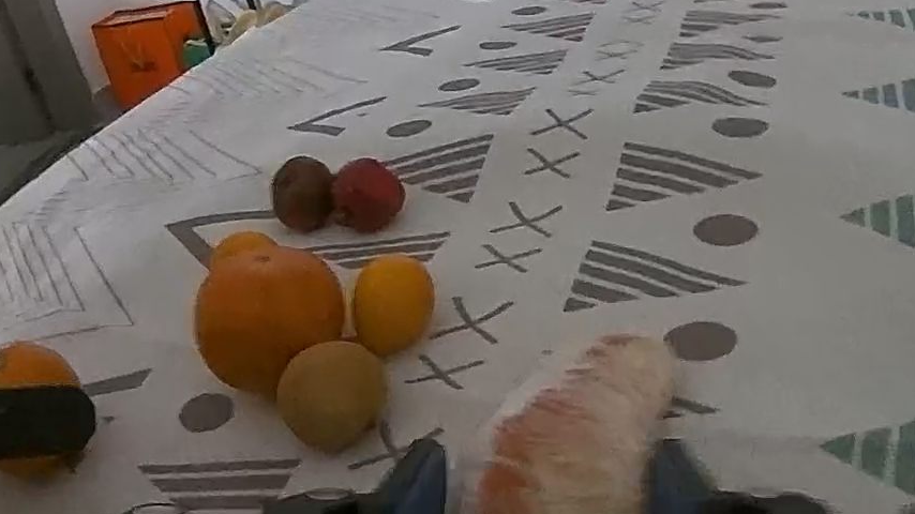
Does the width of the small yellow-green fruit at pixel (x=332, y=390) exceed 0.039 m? no
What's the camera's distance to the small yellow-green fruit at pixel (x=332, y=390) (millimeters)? 180
